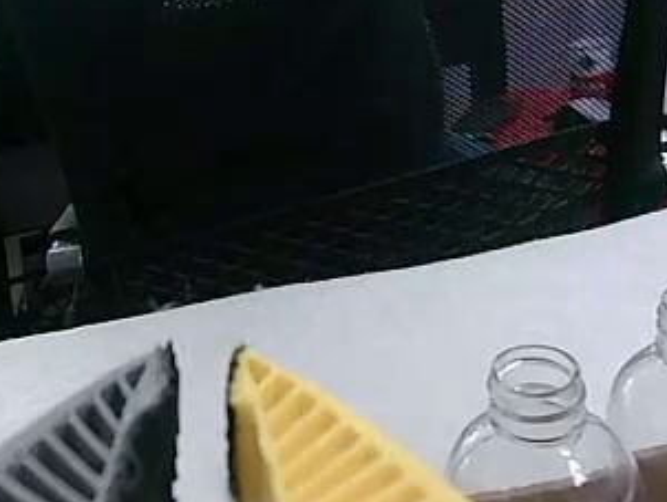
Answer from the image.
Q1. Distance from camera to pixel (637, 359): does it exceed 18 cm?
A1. yes

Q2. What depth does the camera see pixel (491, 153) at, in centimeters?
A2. 72.4 cm

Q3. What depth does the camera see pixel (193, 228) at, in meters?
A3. 0.707 m

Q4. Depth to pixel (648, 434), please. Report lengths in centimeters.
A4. 23.0 cm

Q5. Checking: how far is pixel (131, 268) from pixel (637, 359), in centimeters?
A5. 52.0 cm

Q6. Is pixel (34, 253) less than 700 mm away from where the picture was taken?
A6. no

